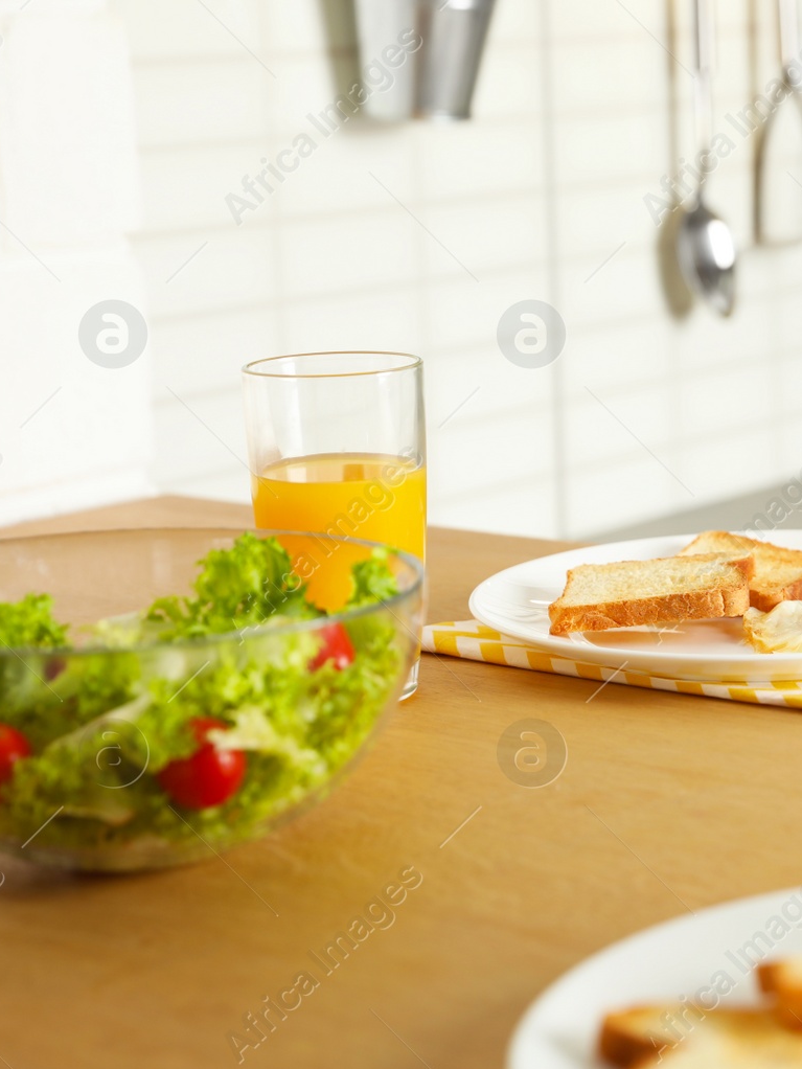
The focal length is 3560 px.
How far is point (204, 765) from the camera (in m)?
1.195
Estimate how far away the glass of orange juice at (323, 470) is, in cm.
143.1
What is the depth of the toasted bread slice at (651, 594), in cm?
143.9
